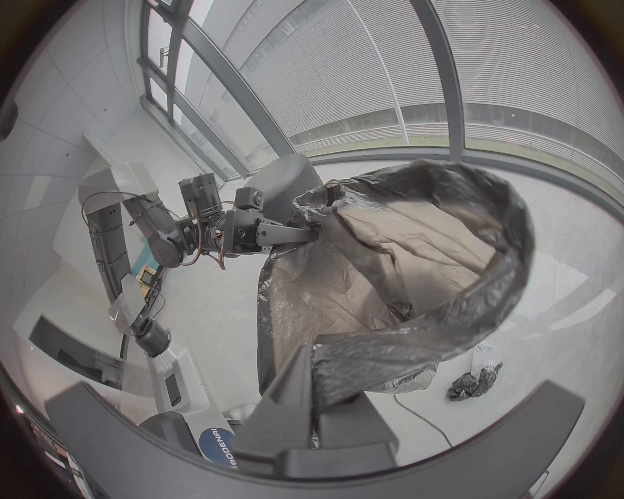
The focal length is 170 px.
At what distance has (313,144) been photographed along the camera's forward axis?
133.3 centimetres

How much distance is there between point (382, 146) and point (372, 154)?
8.6 centimetres

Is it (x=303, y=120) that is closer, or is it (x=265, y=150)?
(x=303, y=120)

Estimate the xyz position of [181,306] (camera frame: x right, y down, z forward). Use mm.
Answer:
(-1297, 554, 1375)

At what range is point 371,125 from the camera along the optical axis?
0.878 meters

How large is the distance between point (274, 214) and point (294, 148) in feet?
4.533

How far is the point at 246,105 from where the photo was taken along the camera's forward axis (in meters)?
1.121

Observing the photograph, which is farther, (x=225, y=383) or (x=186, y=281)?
(x=186, y=281)

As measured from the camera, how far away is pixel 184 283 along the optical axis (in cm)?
160.9

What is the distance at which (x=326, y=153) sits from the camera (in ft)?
4.384

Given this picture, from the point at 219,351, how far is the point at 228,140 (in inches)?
102.65

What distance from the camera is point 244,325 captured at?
0.839 metres

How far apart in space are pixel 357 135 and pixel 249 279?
1.209 metres

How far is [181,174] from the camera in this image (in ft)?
8.846

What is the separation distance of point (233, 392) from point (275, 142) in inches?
73.92

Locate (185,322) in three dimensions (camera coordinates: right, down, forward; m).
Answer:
(-1.118, 0.629, 1.199)

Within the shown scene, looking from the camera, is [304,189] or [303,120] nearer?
[304,189]

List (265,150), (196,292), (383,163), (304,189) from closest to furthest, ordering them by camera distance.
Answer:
1. (304,189)
2. (383,163)
3. (196,292)
4. (265,150)

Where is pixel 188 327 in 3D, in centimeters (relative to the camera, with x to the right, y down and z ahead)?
(-103.1, 64.2, 112.9)

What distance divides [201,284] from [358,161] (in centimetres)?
165.9

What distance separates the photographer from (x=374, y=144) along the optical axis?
993 millimetres

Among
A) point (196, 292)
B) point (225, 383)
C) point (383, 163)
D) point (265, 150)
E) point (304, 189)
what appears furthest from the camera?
point (265, 150)

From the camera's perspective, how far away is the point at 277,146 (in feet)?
4.660
